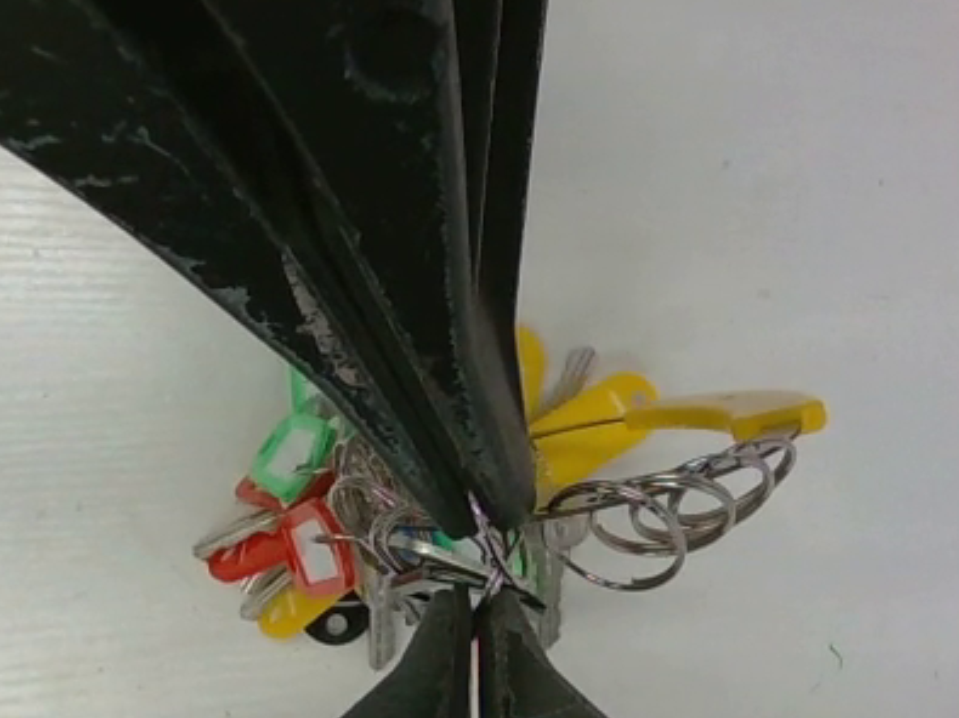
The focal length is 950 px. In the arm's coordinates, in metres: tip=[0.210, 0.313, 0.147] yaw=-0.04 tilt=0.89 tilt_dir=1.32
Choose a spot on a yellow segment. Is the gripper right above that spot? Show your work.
Yellow segment: pixel (292, 612)
Where the gripper would land: (364, 548)
Error right in the picture ≈ -0.021 m
Error up in the picture ≈ -0.017 m
Picture right, in the arm's axes = (cos(yaw), sin(yaw)) = (cos(-0.04), sin(-0.04)) = (0.999, -0.040)
Picture up, in the arm's axes = (-sin(yaw), cos(yaw)) = (0.040, 0.999)
Move = error right × picture right + error up × picture up = -0.021 × (0.999, -0.040) + (-0.017) × (0.040, 0.999) = (-0.022, -0.016) m
New position = tip + move = (0.210, 0.313) + (-0.022, -0.016) = (0.188, 0.297) m
Length of the move = √((-0.022)² + (-0.016)²) = 0.027 m
Lined up (within 0.02 m)? 0.027 ≥ 0.02, so no
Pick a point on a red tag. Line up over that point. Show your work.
Red tag: pixel (260, 551)
Where the gripper would land: (364, 548)
Error right in the picture ≈ -0.030 m
Error up in the picture ≈ 0.001 m
Picture right, in the arm's axes = (cos(yaw), sin(yaw)) = (cos(-0.04), sin(-0.04)) = (0.999, -0.040)
Picture up, in the arm's axes = (-sin(yaw), cos(yaw)) = (0.040, 0.999)
Move = error right × picture right + error up × picture up = -0.030 × (0.999, -0.040) + 0.001 × (0.040, 0.999) = (-0.030, 0.002) m
New position = tip + move = (0.210, 0.313) + (-0.030, 0.002) = (0.180, 0.315) m
Length of the move = √((-0.030)² + 0.002²) = 0.030 m
Lined up to begin with (within 0.02 m)? 0.030 ≥ 0.02, so no
